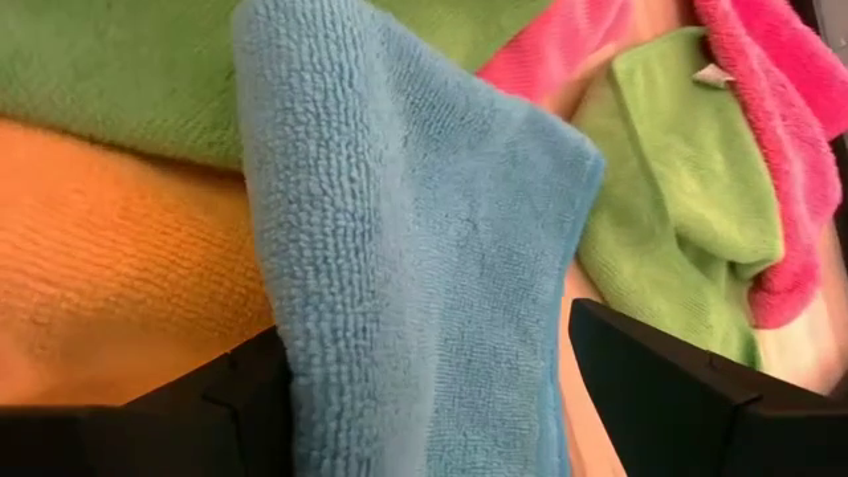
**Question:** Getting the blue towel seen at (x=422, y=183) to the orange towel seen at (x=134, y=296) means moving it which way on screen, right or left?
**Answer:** Left.

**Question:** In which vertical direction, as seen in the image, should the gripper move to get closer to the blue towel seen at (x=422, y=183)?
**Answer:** Up.

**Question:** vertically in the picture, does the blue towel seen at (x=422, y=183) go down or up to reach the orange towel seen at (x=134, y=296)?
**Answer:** Down.

